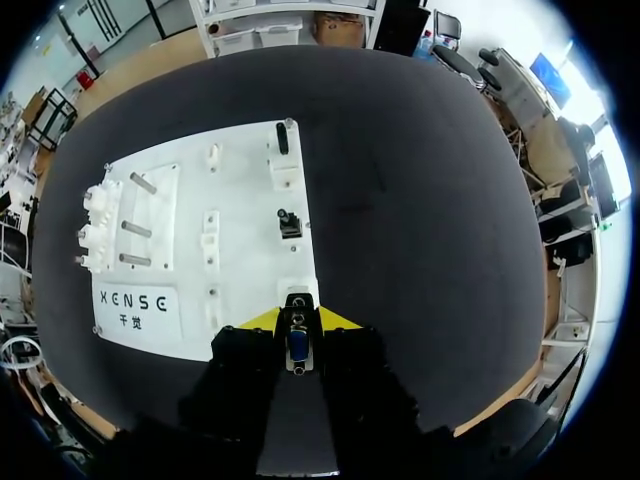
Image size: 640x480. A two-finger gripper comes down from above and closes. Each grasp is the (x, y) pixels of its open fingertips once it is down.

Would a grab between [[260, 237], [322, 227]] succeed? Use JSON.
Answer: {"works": true}

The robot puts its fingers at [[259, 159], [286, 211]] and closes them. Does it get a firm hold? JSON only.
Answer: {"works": false, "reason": "finger_hits_object"}

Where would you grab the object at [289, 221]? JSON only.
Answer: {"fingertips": [[268, 232], [314, 230]]}

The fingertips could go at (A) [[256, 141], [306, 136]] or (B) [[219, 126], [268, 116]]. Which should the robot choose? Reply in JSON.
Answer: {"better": "A", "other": "misses"}

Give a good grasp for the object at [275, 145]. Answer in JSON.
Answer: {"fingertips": [[251, 151], [313, 153]]}

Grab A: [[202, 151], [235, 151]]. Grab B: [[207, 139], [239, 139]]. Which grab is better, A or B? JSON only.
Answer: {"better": "A", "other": "misses"}

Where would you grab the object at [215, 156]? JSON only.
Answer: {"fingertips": [[202, 158], [228, 161]]}

